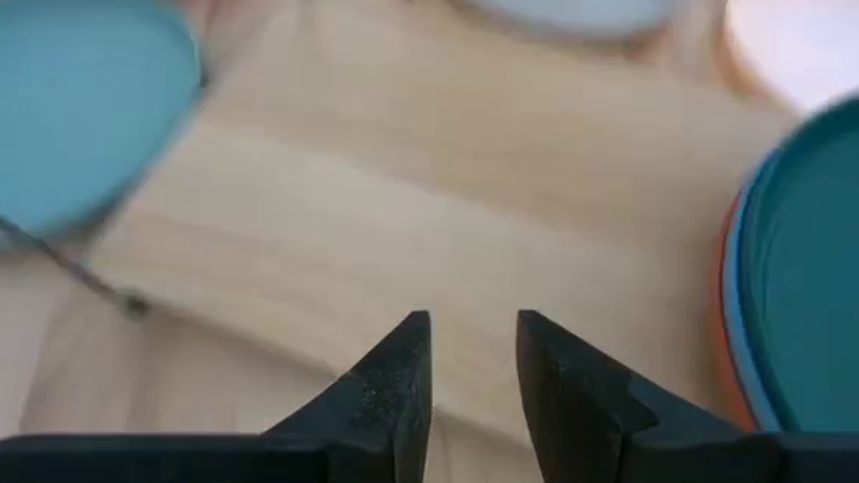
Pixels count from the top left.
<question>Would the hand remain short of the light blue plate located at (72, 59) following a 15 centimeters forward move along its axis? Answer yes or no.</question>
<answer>yes</answer>
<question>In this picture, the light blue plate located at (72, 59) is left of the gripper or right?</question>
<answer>left</answer>
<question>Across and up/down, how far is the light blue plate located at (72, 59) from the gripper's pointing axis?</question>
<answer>left: 22.4 centimeters, up: 5.6 centimeters</answer>
